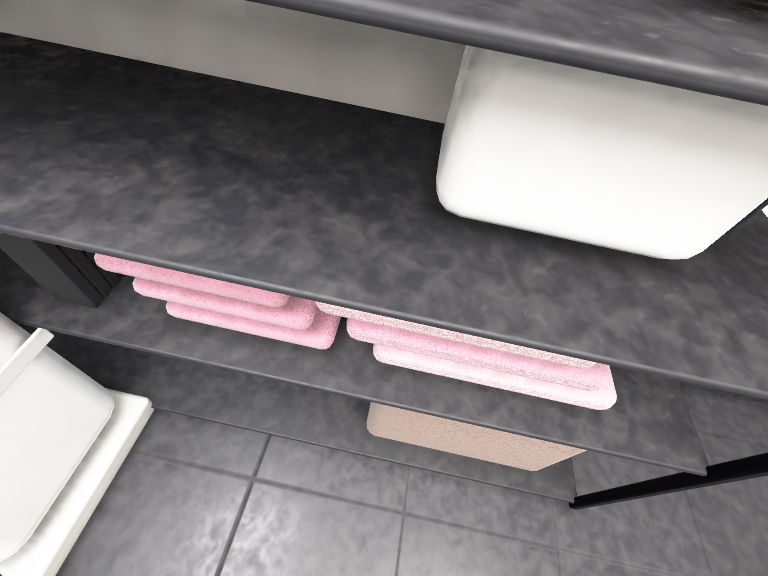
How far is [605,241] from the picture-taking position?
0.609 meters

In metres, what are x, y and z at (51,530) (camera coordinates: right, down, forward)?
(-0.978, 0.713, 1.017)

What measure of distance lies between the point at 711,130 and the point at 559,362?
447mm

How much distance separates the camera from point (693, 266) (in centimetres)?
67.6

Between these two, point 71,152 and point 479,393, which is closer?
point 71,152

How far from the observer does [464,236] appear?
652mm

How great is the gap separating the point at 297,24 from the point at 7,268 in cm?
100.2

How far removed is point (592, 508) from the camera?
4.268 ft

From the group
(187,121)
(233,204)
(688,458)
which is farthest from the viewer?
(688,458)

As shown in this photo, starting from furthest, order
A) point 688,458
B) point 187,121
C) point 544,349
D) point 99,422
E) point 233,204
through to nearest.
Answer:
point 99,422 > point 688,458 > point 187,121 > point 233,204 > point 544,349

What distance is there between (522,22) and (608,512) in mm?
1652

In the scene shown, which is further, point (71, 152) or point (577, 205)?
point (71, 152)

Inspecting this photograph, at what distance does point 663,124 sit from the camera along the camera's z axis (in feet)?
1.467

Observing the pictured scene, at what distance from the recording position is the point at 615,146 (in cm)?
47.9

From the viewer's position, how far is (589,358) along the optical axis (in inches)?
20.74

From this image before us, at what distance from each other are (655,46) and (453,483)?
1389 mm

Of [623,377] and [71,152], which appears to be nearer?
[71,152]

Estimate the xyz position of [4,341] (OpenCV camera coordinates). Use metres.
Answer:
(-0.866, 0.122, 0.790)

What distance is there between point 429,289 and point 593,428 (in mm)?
625

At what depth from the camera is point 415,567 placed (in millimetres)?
1134

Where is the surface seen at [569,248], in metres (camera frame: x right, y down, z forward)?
(0.357, -0.076, 0.666)

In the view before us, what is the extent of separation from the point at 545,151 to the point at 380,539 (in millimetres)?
1266

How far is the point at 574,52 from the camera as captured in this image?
240mm
